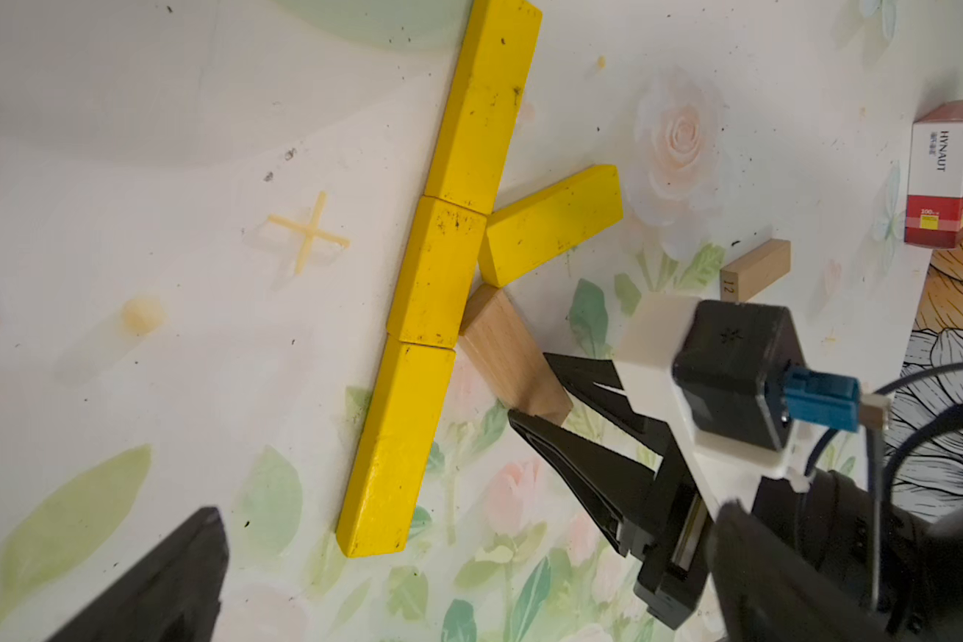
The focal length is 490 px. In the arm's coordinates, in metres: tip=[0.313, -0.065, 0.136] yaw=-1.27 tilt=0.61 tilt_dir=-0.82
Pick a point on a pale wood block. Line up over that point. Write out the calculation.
Pale wood block: pixel (510, 357)
Where the gripper would land: (304, 328)
Offset right in the picture: about 0.096 m
Offset up in the picture: about -0.030 m
Picture right, in the arm's axes = (cos(yaw), sin(yaw)) = (cos(-1.27), sin(-1.27)) = (0.296, -0.955)
Picture up, in the arm's axes = (-sin(yaw), cos(yaw)) = (0.955, 0.296)
Move = offset right * picture right + offset up * picture up = 0.096 * (0.296, -0.955) + (-0.030) * (0.955, 0.296) = (0.000, -0.101) m
Goal = tip + move = (0.313, -0.065) + (0.000, -0.101) = (0.313, -0.166) m
Length of the move = sqrt(0.000^2 + (-0.101)^2) = 0.101 m
Lined up before the move (within 0.02 m)? 0.101 >= 0.02, so no
